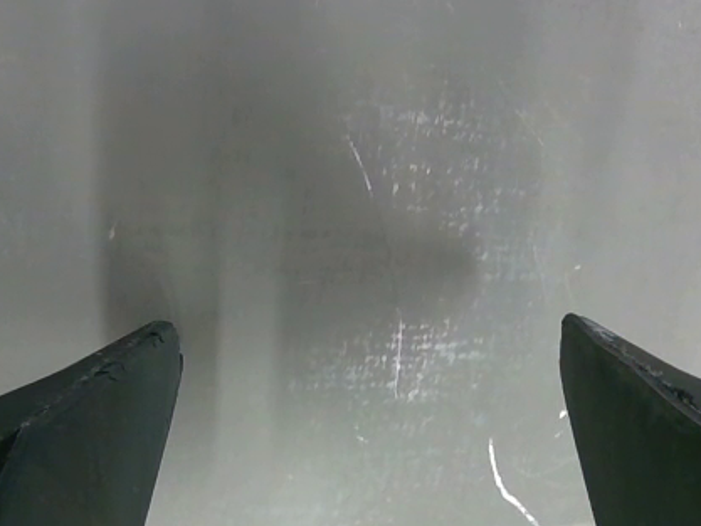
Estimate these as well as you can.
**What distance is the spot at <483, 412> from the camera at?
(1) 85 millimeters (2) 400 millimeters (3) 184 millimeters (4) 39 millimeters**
(3) 184 millimeters

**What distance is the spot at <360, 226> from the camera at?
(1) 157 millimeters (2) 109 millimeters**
(1) 157 millimeters

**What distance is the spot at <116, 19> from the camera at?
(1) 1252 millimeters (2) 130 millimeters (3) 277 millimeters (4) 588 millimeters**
(2) 130 millimeters

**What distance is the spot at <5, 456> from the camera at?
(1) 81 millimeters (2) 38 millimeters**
(1) 81 millimeters

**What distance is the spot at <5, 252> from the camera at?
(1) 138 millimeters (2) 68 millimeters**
(1) 138 millimeters

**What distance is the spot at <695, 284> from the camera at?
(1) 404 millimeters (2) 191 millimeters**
(2) 191 millimeters

